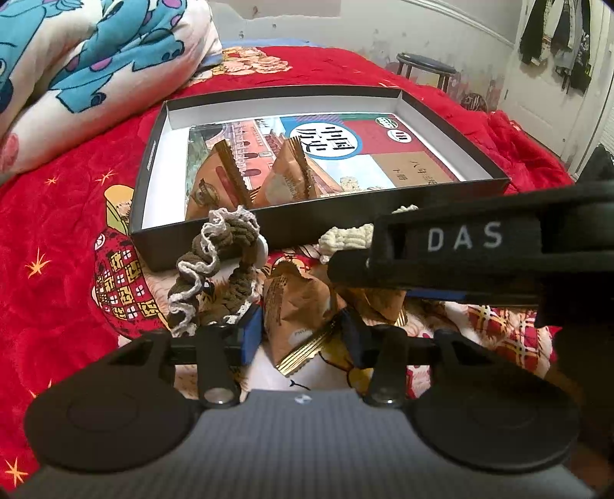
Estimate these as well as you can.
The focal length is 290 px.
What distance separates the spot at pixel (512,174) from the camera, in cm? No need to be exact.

29

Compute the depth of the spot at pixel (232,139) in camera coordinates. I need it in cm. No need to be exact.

29

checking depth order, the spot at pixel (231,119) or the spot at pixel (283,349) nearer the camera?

spot at pixel (283,349)

